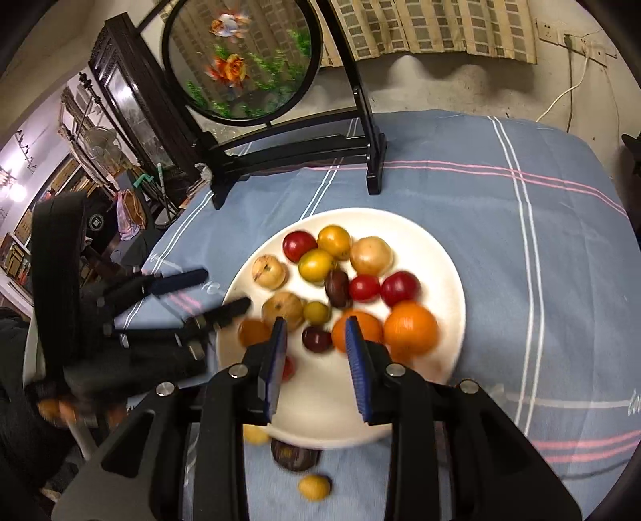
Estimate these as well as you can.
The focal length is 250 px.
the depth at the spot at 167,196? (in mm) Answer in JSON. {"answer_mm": 1688}
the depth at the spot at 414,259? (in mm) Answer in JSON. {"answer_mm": 240}
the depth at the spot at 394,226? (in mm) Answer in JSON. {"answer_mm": 260}
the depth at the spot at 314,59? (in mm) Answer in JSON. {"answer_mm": 257}
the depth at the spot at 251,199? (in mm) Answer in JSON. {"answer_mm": 449}
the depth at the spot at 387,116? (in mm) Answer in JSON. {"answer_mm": 462}
